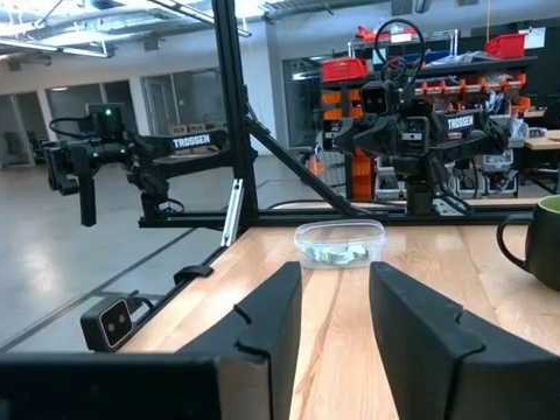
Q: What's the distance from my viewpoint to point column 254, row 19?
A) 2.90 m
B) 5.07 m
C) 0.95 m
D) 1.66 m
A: B
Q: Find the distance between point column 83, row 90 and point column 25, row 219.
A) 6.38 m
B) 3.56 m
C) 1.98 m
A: C
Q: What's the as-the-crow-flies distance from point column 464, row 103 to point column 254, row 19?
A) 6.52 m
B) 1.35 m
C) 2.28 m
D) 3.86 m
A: D
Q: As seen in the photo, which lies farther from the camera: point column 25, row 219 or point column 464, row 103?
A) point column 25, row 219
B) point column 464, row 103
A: A
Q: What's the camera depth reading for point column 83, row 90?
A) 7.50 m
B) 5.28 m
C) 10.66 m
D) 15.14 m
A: B
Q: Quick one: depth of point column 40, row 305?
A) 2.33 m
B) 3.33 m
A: A
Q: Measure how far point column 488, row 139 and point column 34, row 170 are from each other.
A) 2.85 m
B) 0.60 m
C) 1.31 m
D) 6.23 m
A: D
